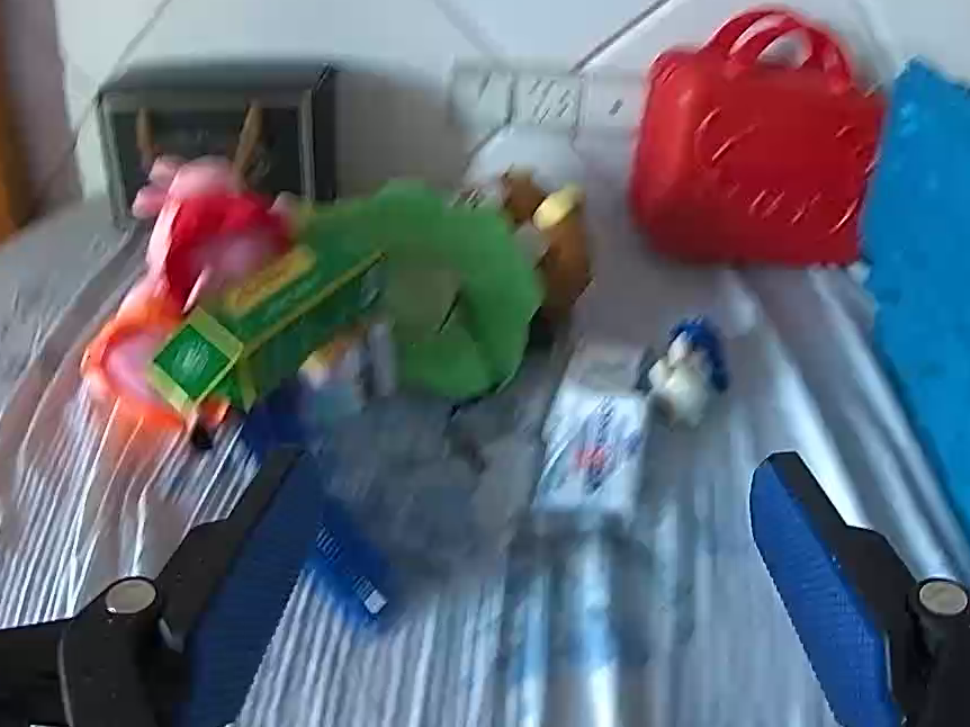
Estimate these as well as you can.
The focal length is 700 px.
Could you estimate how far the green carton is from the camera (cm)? About 43.0cm.
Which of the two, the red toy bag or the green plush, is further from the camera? The red toy bag.
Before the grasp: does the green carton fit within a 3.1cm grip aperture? Nope.
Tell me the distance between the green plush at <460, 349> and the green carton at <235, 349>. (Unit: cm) About 20.5cm.
